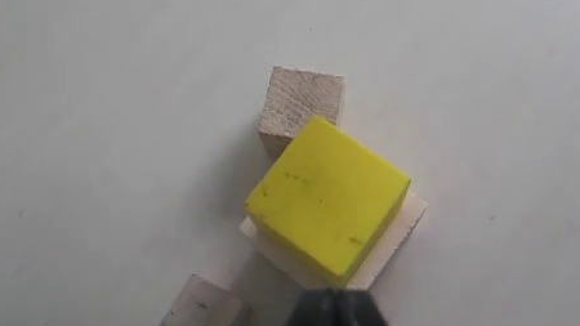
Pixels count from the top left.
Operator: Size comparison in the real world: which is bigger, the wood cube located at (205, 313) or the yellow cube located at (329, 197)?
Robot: The yellow cube.
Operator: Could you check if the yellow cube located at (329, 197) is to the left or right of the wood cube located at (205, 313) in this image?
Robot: Right.
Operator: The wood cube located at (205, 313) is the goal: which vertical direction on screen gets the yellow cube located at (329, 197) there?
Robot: Down.
